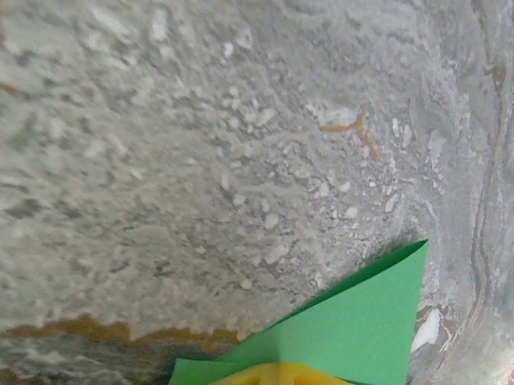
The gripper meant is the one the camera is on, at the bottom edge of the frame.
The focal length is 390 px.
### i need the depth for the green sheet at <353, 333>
Depth: 11 centimeters.

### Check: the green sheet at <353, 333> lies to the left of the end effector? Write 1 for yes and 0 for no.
0

